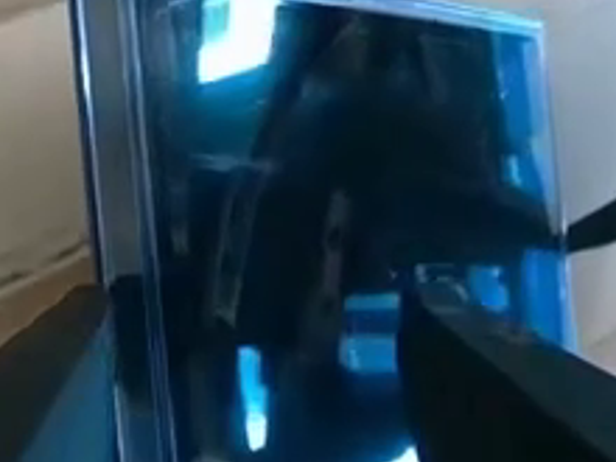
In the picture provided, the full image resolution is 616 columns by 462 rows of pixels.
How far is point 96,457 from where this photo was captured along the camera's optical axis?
9.1 centimetres

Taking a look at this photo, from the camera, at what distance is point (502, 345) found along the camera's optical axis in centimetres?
8.9

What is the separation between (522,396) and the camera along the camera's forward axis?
0.260 feet

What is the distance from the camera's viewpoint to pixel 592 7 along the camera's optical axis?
249 millimetres

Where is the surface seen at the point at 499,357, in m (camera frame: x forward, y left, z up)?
(0.087, -0.017, -0.011)

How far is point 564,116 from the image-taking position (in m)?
0.24

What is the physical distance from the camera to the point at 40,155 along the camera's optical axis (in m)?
0.15

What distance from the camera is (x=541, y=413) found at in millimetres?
76

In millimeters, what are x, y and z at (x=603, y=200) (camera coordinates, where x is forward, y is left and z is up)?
(251, -76, 9)

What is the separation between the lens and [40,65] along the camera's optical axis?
15.0 cm

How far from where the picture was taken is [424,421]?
10.1 cm
